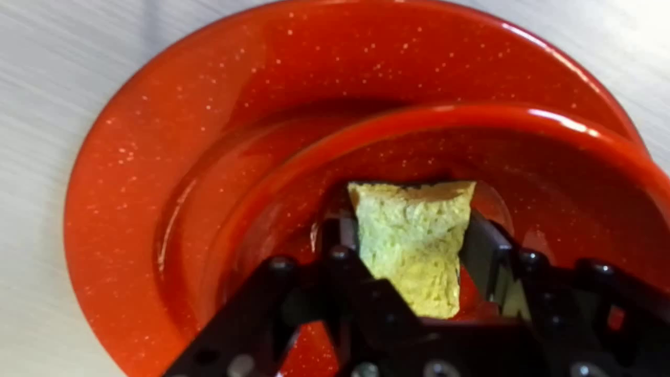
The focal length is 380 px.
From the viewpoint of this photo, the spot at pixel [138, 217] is sixteen centimetres away.
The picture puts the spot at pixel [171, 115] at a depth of fourteen centimetres.
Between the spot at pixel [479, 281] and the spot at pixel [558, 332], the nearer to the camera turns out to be the spot at pixel [558, 332].
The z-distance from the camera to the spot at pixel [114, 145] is fifteen centimetres.
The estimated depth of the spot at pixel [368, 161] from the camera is sixteen centimetres.
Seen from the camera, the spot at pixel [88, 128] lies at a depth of seventeen centimetres.
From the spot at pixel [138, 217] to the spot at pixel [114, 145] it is three centimetres.
